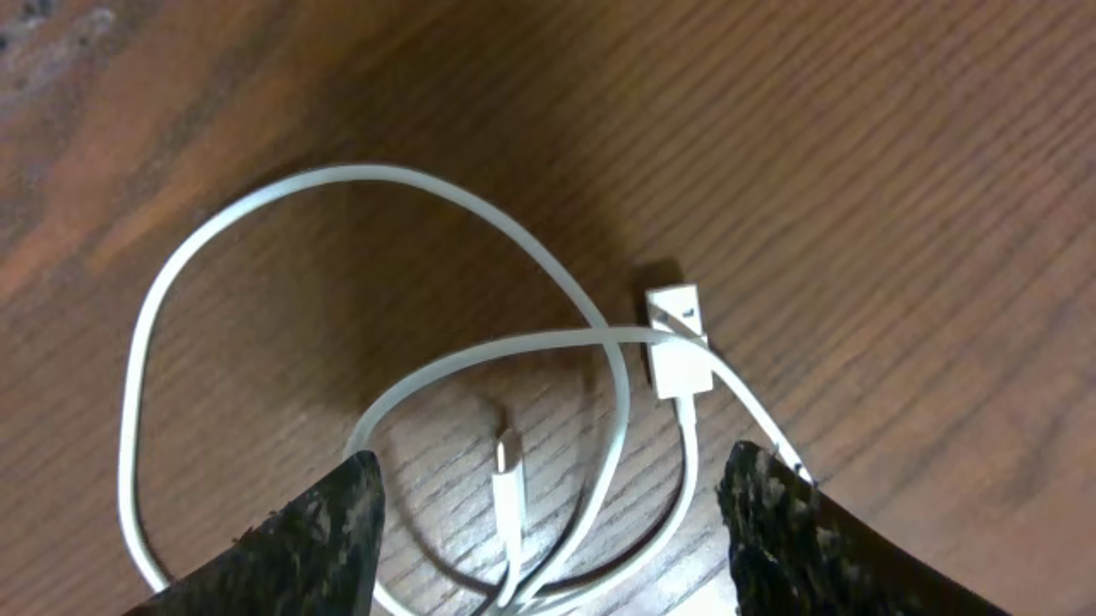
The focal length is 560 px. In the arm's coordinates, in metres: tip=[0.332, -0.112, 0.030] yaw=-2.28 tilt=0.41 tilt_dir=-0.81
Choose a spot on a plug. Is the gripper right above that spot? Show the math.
Plug: pixel (679, 373)
Spot straight below the gripper: (536, 446)
Error right in the picture ≈ 0.033 m
Error up in the picture ≈ 0.018 m
Picture right, in the arm's axes = (cos(yaw), sin(yaw)) = (cos(-2.28), sin(-2.28)) = (-0.651, -0.759)
Picture up, in the arm's axes = (-sin(yaw), cos(yaw)) = (0.759, -0.651)
Move = error right × picture right + error up × picture up = 0.033 × (-0.651, -0.759) + 0.018 × (0.759, -0.651) = (-0.008, -0.037) m
Target = tip + move = (0.332, -0.112) + (-0.008, -0.037) = (0.324, -0.149) m
Distance to move = √((-0.008)² + (-0.037)²) = 0.038 m
Lined up (within 0.02 m)? 0.038 ≥ 0.02, so no
